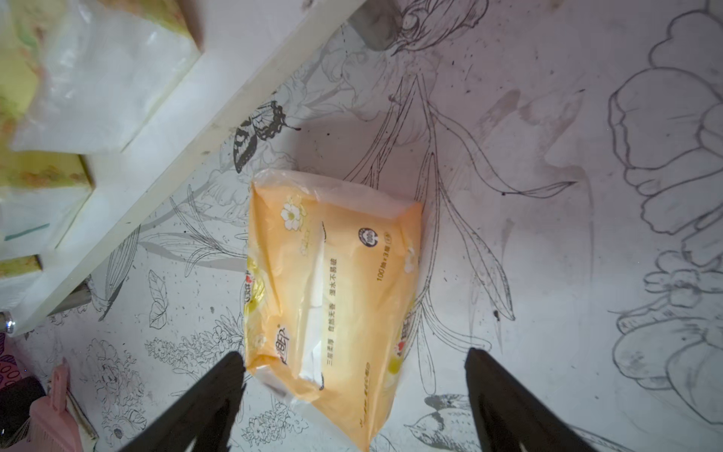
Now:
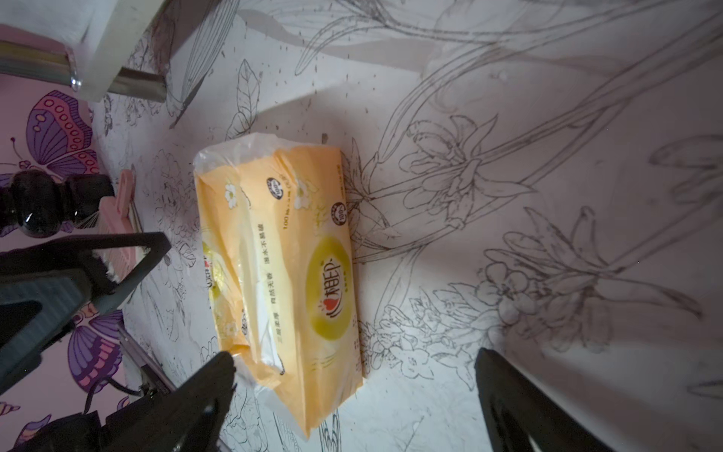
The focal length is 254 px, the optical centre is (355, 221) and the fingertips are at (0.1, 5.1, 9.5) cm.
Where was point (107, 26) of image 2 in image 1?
[51, 294]
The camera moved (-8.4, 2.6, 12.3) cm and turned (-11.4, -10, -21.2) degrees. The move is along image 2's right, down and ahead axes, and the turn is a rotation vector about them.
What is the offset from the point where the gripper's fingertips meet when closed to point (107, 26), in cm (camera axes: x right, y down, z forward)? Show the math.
Match in image 1: (51, 294)
Lens distortion: small, but non-square pixels can throw off triangulation
Estimated depth ~ 15.1 cm
Right of the camera ~ -14.8 cm
Down from the camera ~ -10.9 cm
Offset = (right, down, depth) - fingertips = (-14.8, -10.9, 15.1) - (0.1, 5.1, 9.5) = (-14.9, -16.0, 5.6) cm
Between the fingers? no
